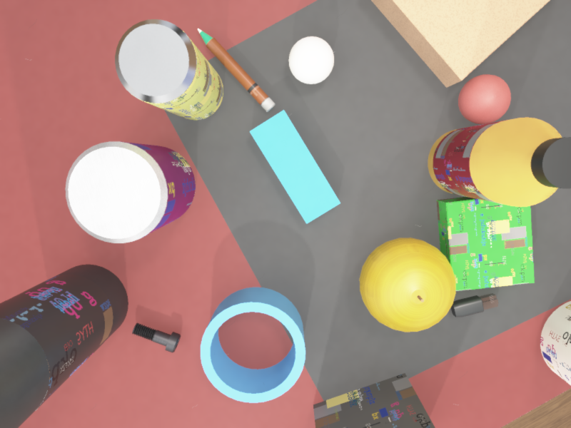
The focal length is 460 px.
Estimate how far from the lens the can at (128,190) is. Tell me briefly.
Close to 32.6 centimeters.
The bottle at (502,162) vs the block at (295,166): is the first one nearer the camera?
yes
what depth is the bolt at (158,337) at
Tell me briefly.
Roughly 43.8 centimeters.
Is the distance from the camera to point (539,352) smaller than the distance from the camera to point (470,69)?
no
distance from camera to point (433,172)? Tell me briefly.
Estimated at 41.9 centimeters.
I want to know how far point (483,38) is from the camera. Tell me briefly.
Looks like 38.1 centimeters.
How far away from the viewer does point (261,125) sit? Tell me briefly.
It's roughly 40.7 centimeters from the lens.
Is the separation between point (155,38) and the camera under 16 centimeters?
no
